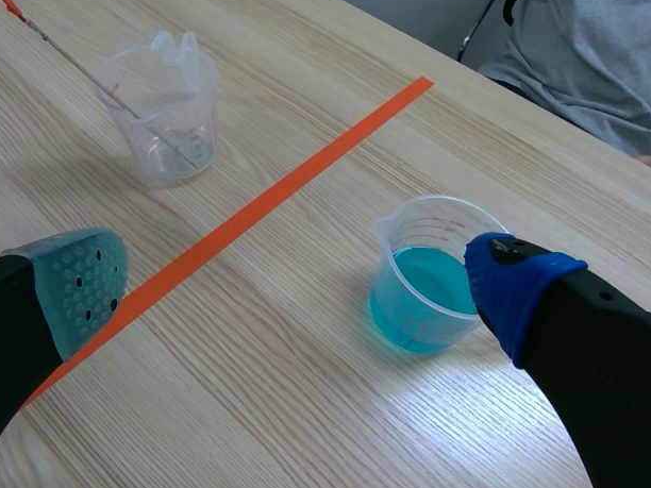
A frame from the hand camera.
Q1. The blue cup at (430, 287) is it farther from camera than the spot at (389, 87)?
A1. no

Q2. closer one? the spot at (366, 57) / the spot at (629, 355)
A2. the spot at (629, 355)

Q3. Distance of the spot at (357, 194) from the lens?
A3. 15.6in

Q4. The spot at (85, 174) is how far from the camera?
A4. 14.9in

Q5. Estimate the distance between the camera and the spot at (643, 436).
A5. 2.5in

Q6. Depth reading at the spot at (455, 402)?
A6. 11.9in

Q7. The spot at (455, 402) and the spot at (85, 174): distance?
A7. 14.5in

